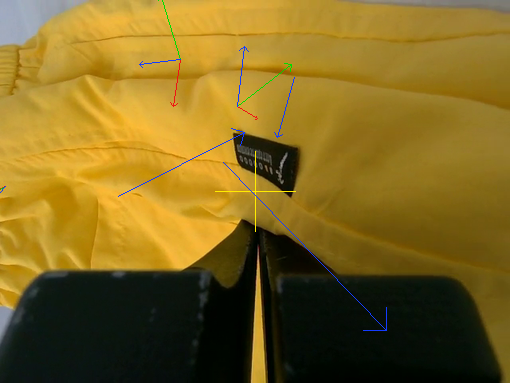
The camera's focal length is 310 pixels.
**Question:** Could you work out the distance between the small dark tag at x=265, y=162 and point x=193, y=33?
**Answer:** The estimated distance from point x=193, y=33 to the small dark tag at x=265, y=162 is 86 millimeters.

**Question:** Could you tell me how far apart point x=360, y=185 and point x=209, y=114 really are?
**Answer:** The direct distance between point x=360, y=185 and point x=209, y=114 works out to 82 millimeters.

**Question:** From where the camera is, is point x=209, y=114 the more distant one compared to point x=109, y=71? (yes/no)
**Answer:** no

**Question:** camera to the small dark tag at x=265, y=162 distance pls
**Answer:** The distance from the camera to the small dark tag at x=265, y=162 comes out to 140 millimeters.

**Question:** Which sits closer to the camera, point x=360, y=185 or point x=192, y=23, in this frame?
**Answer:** The nearer to the camera, of point x=360, y=185 and point x=192, y=23, is point x=360, y=185.

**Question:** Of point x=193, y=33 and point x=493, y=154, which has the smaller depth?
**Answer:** Point x=193, y=33 and point x=493, y=154 differ in depth, and the closer of them is point x=493, y=154.

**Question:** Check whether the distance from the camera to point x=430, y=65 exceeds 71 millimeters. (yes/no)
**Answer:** yes

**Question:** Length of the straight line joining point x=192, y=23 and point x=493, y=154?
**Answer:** In the real scene, point x=192, y=23 and point x=493, y=154 are separated by 151 millimeters, point to point.

